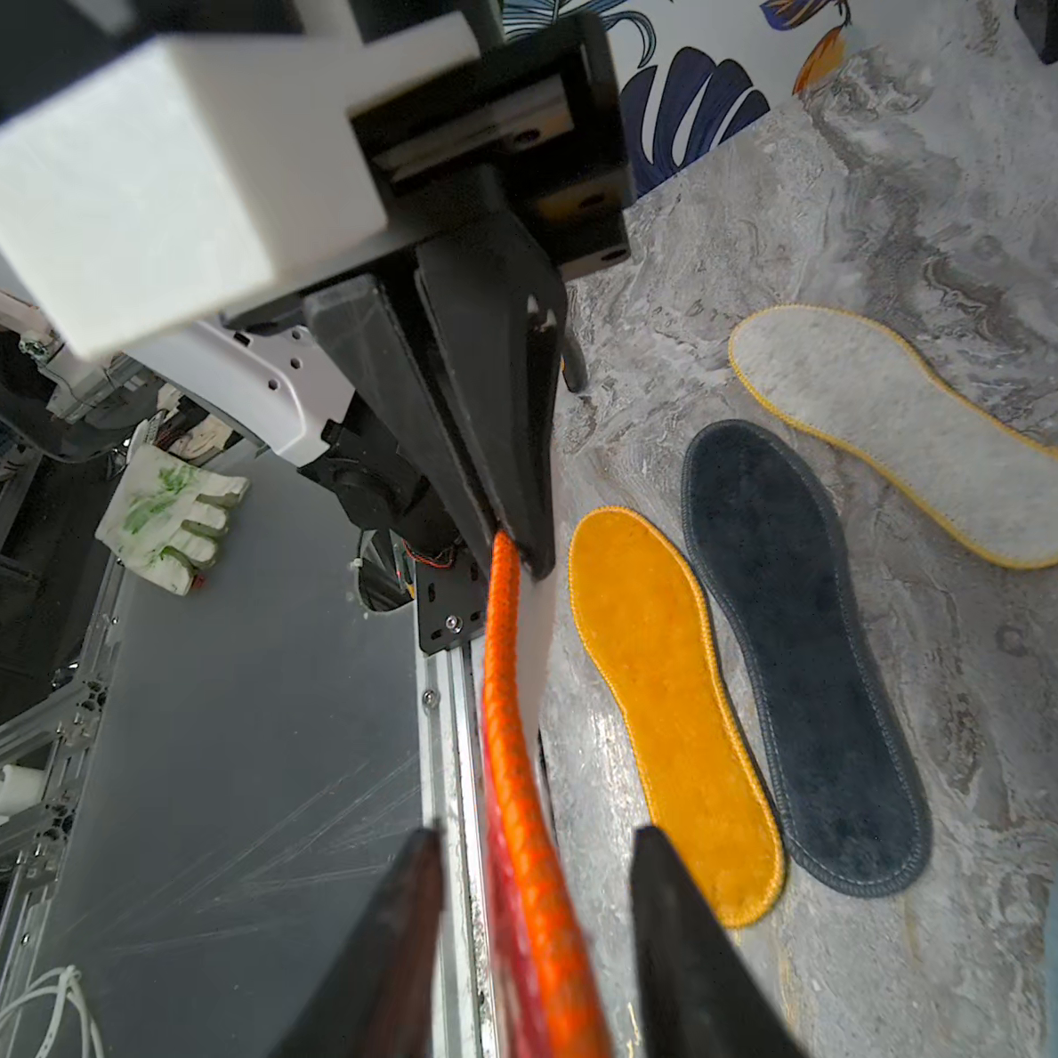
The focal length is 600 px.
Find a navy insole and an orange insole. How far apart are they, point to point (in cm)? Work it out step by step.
Navy insole: pixel (765, 543), depth ≈ 35.0 cm
Orange insole: pixel (641, 613), depth ≈ 36.9 cm
Offset in the image plane ≈ 8.1 cm
Depth offset = 36.9 − 35.0 = 1.9 cm
Distance = √(offset in the image plane² + depth offset²) = √(8.1² + 1.9²) = 8.3 cm
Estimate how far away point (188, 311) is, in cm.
7.0
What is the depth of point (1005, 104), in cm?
41.3
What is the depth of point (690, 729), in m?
0.325
